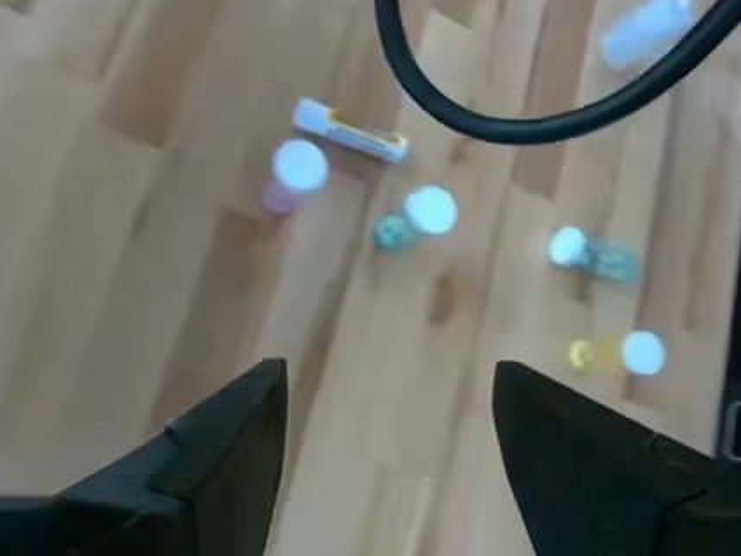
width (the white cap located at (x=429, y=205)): 0.03 meters
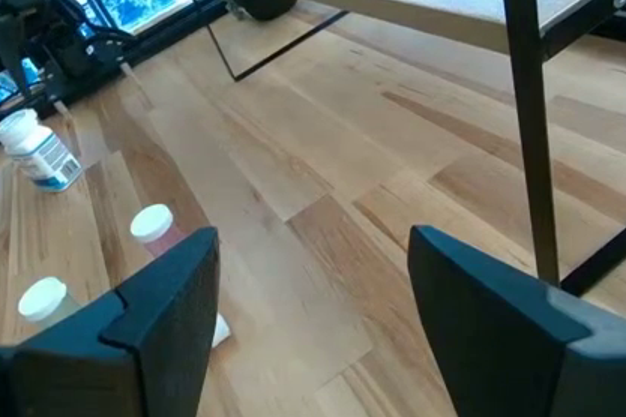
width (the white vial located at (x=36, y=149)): 0.05 meters
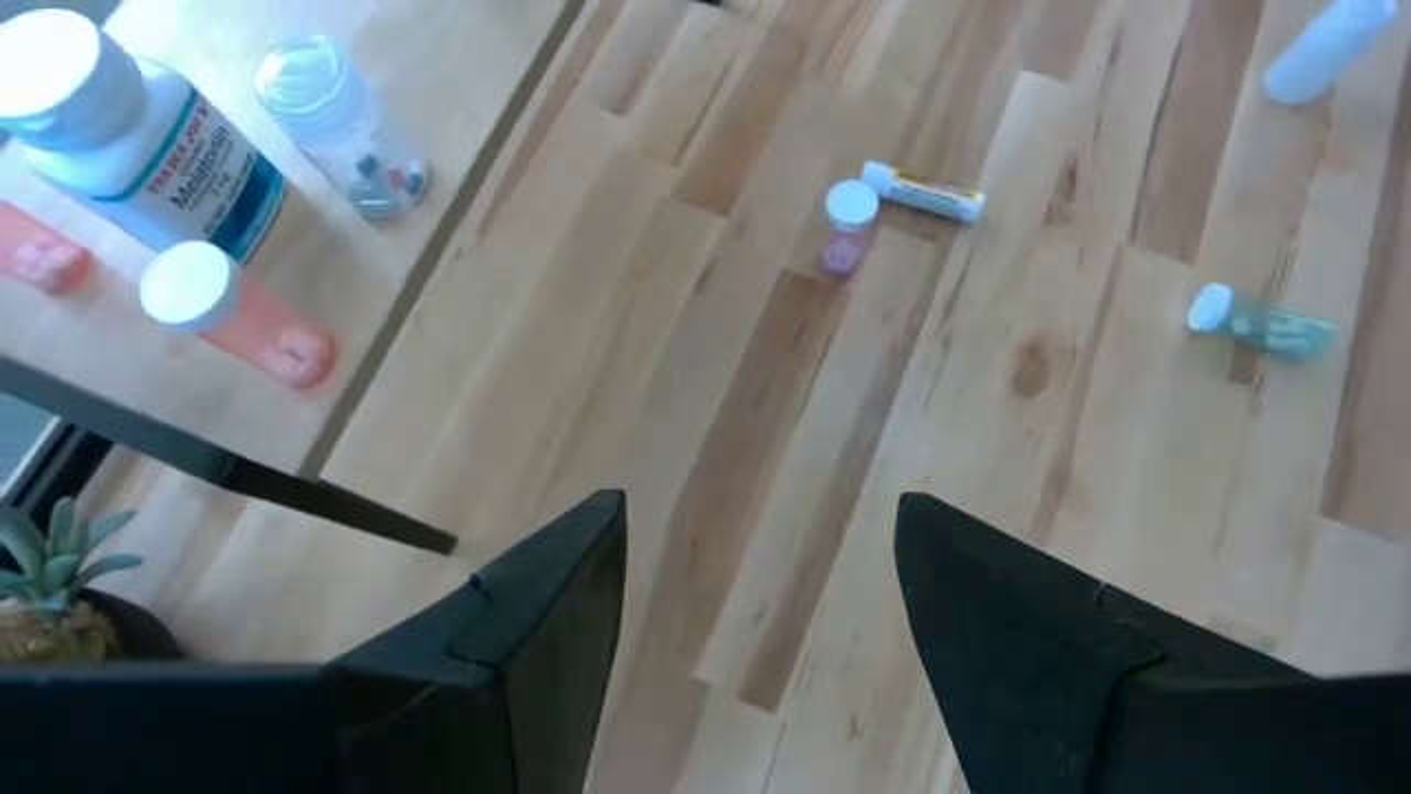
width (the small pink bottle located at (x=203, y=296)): 0.02 meters
